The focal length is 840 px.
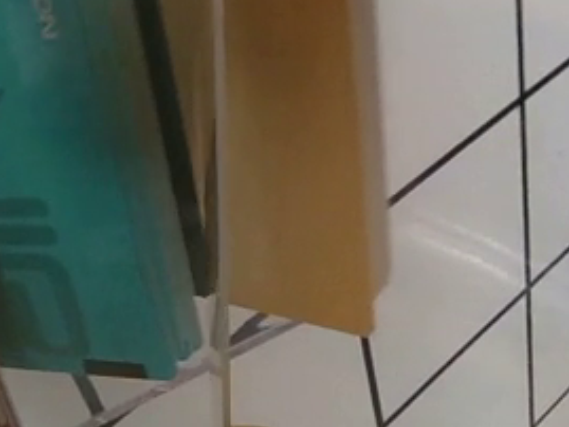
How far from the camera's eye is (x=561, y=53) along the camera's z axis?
33.8cm

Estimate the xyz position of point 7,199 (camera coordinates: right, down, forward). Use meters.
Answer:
(-0.045, -0.002, 0.131)

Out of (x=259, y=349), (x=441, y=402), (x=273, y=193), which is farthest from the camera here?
(x=441, y=402)

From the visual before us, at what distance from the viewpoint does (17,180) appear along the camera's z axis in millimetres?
129

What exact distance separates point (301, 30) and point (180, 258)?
0.045 metres

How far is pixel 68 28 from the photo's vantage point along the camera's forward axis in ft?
0.377

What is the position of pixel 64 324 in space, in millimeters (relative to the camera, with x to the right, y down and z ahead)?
(-39, 20, 147)

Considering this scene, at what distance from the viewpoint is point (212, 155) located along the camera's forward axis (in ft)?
0.478

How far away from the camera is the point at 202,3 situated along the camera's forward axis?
0.133 m

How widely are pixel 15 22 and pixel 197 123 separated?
0.040 m

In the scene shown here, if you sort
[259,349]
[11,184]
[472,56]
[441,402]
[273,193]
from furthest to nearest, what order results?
[441,402] → [472,56] → [259,349] → [273,193] → [11,184]

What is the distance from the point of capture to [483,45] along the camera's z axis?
29.8 centimetres

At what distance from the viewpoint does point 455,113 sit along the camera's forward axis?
30.0 cm

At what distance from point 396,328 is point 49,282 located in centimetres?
20.1

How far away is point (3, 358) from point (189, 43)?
0.069 metres

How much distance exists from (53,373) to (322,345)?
5.87 inches

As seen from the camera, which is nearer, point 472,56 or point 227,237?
point 227,237

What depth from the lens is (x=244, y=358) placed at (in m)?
0.267

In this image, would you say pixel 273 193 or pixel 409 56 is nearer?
pixel 273 193

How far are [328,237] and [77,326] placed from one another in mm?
48

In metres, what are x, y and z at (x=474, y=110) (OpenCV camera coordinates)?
(0.068, -0.037, 0.308)

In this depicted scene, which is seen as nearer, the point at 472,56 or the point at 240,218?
the point at 240,218

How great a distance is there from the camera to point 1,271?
14.0 cm
